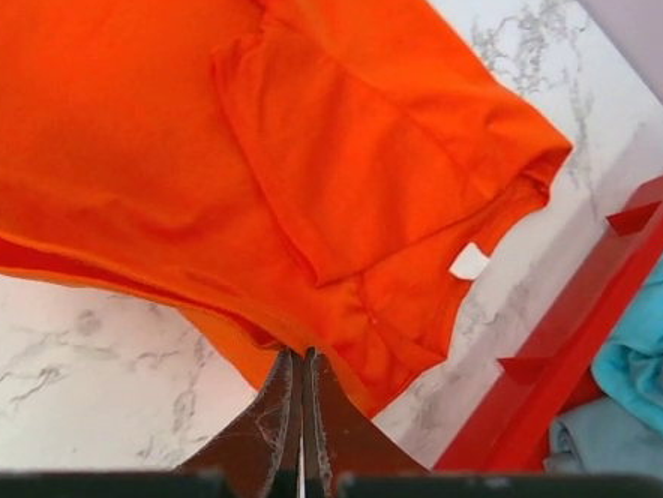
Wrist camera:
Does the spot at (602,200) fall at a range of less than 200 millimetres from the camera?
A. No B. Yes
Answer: A
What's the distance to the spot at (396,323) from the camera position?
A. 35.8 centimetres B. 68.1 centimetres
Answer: A
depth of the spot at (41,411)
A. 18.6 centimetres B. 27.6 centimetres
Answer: B
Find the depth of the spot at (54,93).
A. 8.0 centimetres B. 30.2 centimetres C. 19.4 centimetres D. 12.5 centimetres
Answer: B
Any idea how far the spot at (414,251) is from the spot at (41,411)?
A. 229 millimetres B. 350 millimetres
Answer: A
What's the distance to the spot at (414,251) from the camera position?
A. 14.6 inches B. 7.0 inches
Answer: A
